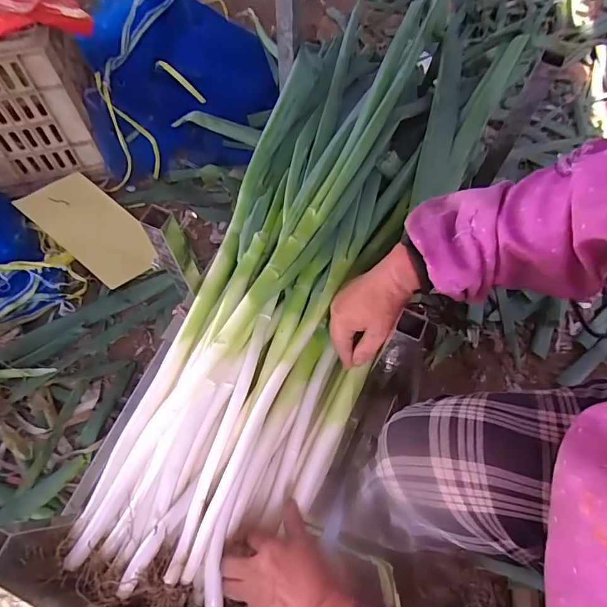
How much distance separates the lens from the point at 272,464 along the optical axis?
51.6 centimetres

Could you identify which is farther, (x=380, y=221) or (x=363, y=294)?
(x=380, y=221)

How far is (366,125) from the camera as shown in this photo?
1.828 feet

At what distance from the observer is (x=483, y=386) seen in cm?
79.4

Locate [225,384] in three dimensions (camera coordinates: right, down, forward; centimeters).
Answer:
(-9.3, 10.0, 49.4)

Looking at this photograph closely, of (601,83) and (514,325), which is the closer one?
(514,325)

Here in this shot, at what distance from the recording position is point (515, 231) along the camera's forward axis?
37.2cm

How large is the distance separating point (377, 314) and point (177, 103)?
0.852 meters

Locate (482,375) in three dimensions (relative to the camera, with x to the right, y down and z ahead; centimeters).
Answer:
(34.6, 14.5, 80.6)

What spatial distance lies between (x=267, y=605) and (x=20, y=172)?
100.9 centimetres

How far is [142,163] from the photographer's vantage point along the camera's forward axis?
100.1 centimetres

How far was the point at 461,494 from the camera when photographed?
28.1 cm

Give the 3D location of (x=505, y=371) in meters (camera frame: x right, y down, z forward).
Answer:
(0.396, 0.138, 0.818)

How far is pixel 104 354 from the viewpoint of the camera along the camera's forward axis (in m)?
0.826

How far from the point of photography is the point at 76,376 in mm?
791

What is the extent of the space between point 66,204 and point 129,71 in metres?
0.349

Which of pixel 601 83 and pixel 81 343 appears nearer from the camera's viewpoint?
pixel 81 343

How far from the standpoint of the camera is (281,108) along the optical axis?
59.5cm

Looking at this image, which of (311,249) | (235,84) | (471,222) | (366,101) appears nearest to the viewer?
(471,222)

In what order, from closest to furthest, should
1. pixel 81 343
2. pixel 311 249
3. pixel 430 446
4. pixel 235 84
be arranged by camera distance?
pixel 430 446
pixel 311 249
pixel 81 343
pixel 235 84

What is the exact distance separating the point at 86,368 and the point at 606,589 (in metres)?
0.830

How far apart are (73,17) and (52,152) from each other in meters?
0.261

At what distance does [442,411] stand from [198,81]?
994 mm
